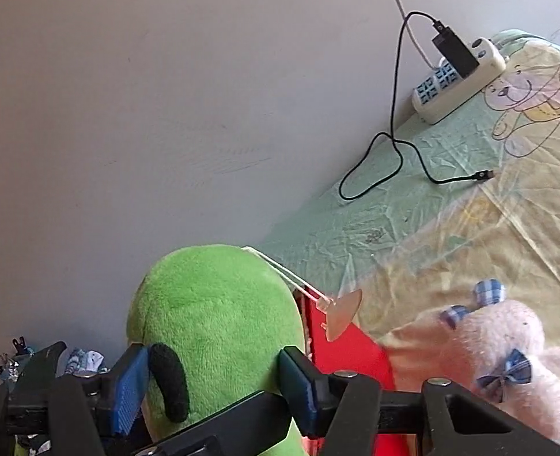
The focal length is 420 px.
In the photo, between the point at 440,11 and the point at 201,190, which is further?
the point at 201,190

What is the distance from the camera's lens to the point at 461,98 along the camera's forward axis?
0.595 metres

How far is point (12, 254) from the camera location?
0.884m

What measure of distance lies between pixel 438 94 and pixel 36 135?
2.388ft

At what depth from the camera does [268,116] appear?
725mm

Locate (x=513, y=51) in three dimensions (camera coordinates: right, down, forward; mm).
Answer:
(371, -271, 556)

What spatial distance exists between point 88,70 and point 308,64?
382 millimetres

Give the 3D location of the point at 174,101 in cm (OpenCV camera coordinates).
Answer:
(-17.8, -22.1, 70.8)

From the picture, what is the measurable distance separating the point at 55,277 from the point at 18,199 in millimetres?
217

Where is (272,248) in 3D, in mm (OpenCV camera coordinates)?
(-13, 37, 794)

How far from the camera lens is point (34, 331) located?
3.328 ft

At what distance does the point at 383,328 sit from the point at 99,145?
0.600 metres

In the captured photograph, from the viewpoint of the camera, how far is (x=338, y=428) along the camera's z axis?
7.3 cm

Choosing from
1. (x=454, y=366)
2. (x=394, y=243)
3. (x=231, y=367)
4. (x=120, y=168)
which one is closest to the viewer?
(x=231, y=367)

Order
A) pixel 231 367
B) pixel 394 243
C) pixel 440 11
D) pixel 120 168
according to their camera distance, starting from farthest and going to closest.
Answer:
pixel 120 168, pixel 440 11, pixel 394 243, pixel 231 367

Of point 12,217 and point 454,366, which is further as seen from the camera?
point 12,217

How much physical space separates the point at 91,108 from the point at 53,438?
2.497 ft

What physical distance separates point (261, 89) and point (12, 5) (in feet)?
1.587

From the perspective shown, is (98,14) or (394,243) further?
(98,14)

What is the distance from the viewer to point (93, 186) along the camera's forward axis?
0.793m

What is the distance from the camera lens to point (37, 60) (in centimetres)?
65.4

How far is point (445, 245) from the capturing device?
1.494 ft

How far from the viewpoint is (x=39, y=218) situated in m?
0.832
